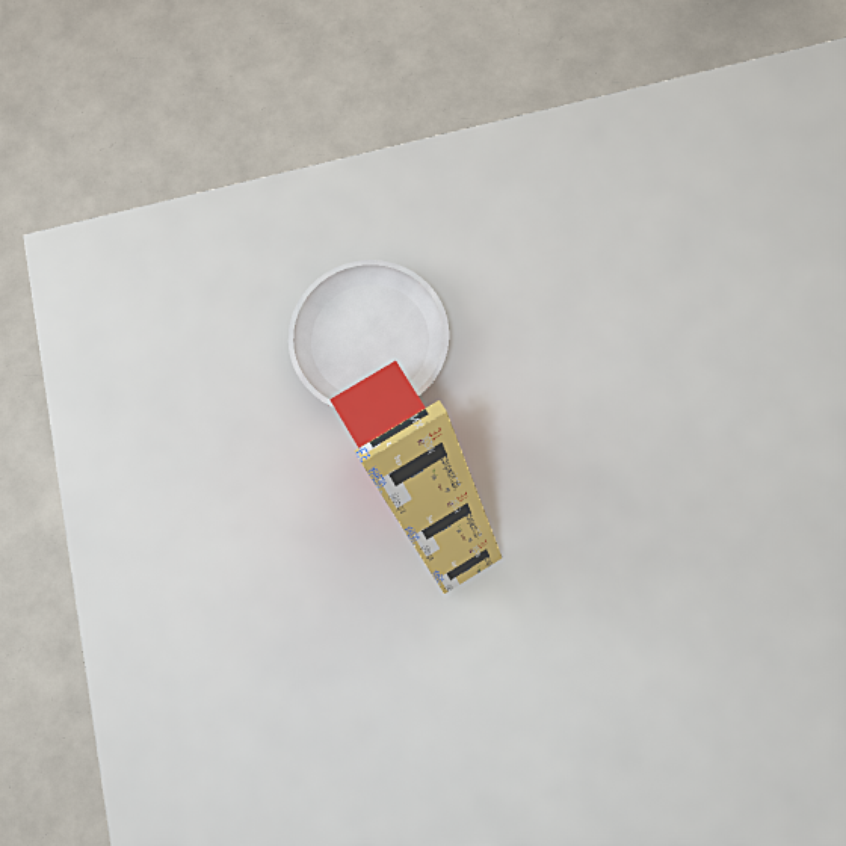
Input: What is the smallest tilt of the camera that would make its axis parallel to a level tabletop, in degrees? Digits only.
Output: 78
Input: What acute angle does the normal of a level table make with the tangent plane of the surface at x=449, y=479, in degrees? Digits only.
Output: 20
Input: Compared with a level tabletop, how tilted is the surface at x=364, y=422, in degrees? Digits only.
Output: 0
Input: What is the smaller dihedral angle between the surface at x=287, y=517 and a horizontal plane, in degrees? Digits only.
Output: 0
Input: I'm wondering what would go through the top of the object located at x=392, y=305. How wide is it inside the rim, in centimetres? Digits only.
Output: 14
